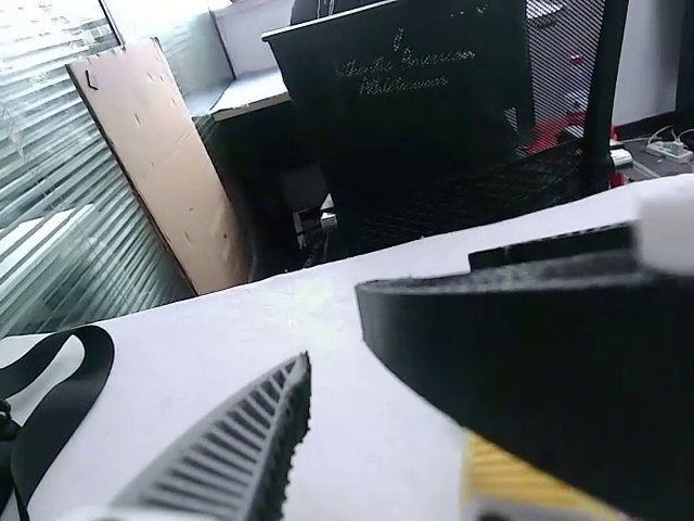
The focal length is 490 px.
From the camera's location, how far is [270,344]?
1.443ft

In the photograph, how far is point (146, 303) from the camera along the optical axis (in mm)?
999

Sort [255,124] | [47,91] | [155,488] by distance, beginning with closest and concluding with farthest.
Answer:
[155,488] < [47,91] < [255,124]

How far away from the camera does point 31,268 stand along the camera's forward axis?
0.75 m

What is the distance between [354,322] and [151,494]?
0.36 m

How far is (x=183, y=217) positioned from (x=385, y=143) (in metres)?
0.63

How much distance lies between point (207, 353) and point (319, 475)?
0.18m

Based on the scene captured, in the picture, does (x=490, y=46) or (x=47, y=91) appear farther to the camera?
(x=47, y=91)

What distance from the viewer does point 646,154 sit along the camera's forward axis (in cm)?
208.9

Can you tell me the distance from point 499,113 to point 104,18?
0.93 m

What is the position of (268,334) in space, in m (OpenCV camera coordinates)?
(-0.074, 0.067, 0.451)

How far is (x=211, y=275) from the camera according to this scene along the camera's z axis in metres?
1.23

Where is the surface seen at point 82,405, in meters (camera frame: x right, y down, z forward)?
(-0.235, 0.127, 0.436)

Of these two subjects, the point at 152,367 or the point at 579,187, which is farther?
the point at 579,187

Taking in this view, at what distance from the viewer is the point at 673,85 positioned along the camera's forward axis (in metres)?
2.24

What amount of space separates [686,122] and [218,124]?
2049mm

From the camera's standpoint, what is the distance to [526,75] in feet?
2.24

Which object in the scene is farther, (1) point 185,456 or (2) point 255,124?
(2) point 255,124

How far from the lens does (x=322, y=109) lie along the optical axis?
67.8cm

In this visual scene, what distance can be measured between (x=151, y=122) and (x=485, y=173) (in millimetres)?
776

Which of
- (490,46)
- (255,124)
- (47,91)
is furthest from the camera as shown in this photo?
(255,124)

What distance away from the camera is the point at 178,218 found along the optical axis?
113.0 centimetres

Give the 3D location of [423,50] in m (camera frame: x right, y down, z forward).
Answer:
(0.100, -0.281, 0.653)
